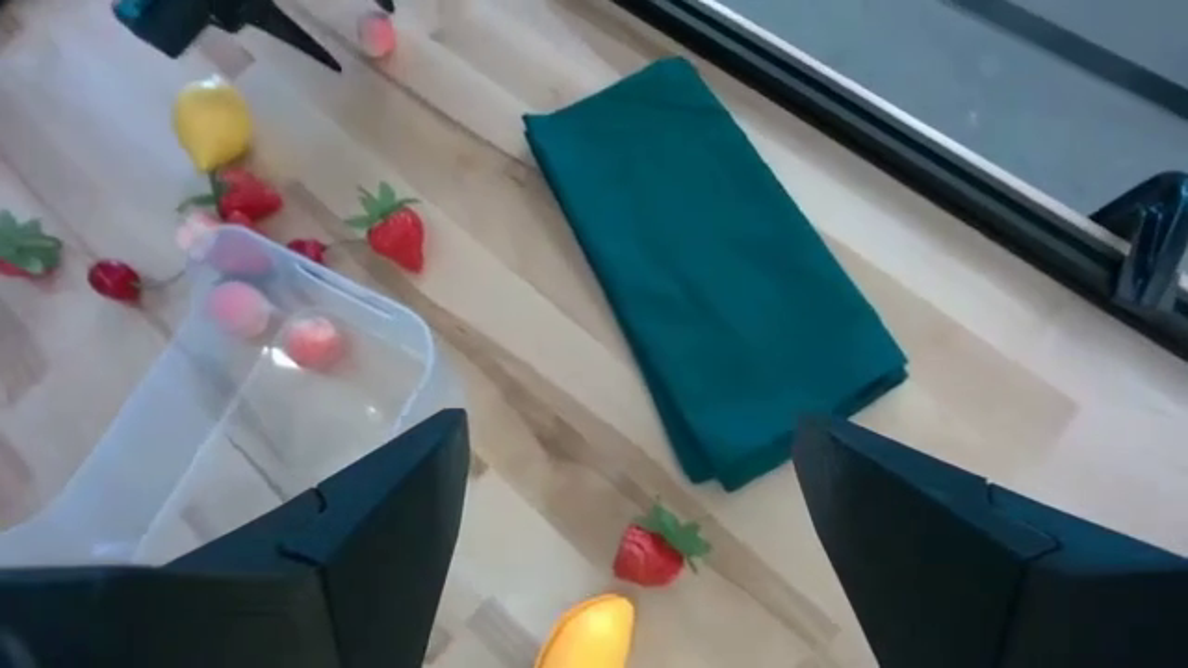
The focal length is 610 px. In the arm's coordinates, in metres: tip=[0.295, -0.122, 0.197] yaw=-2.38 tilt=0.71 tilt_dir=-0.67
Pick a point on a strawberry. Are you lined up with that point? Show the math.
Strawberry: pixel (661, 544)
Going straight down, the gripper lands at: (664, 506)
Offset right in the picture: about -0.002 m
Offset up in the picture: about -0.018 m
Picture right, in the arm's axes = (cos(yaw), sin(yaw)) = (cos(-2.38), sin(-2.38)) = (-0.724, -0.690)
Picture up, in the arm's axes = (-sin(yaw), cos(yaw)) = (0.690, -0.724)
Move = offset right * picture right + offset up * picture up = -0.002 * (-0.724, -0.690) + (-0.018) * (0.690, -0.724) = (-0.011, 0.014) m
Goal = tip + move = (0.295, -0.122) + (-0.011, 0.014) = (0.284, -0.108) m
Distance to move = sqrt((-0.011)^2 + 0.014^2) = 0.018 m
Lined up (within 0.02 m)? 0.018 < 0.02, so yes
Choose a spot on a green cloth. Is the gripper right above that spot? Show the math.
Green cloth: pixel (765, 349)
Going straight down, the gripper lands at: (664, 506)
Offset right in the picture: about 0.055 m
Offset up in the picture: about 0.077 m
Picture right, in the arm's axes = (cos(yaw), sin(yaw)) = (cos(-2.38), sin(-2.38)) = (-0.724, -0.690)
Picture up, in the arm's axes = (-sin(yaw), cos(yaw)) = (0.690, -0.724)
Move = offset right * picture right + offset up * picture up = 0.055 * (-0.724, -0.690) + 0.077 * (0.690, -0.724) = (0.013, -0.094) m
Goal = tip + move = (0.295, -0.122) + (0.013, -0.094) = (0.308, -0.216) m
Distance to move = sqrt(0.013^2 + (-0.094)^2) = 0.095 m
Lined up (within 0.02 m)? 0.095 >= 0.02, so no
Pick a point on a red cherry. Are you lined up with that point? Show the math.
Red cherry: pixel (114, 279)
Going straight down, the gripper lands at: (664, 506)
Offset right in the picture: about -0.315 m
Offset up in the picture: about 0.128 m
Picture right, in the arm's axes = (cos(yaw), sin(yaw)) = (cos(-2.38), sin(-2.38)) = (-0.724, -0.690)
Picture up, in the arm's axes = (-sin(yaw), cos(yaw)) = (0.690, -0.724)
Move = offset right * picture right + offset up * picture up = -0.315 * (-0.724, -0.690) + 0.128 * (0.690, -0.724) = (0.316, 0.125) m
Goal = tip + move = (0.295, -0.122) + (0.316, 0.125) = (0.611, 0.003) m
Distance to move = sqrt(0.316^2 + 0.125^2) = 0.340 m
Lined up (within 0.02 m)? 0.340 >= 0.02, so no
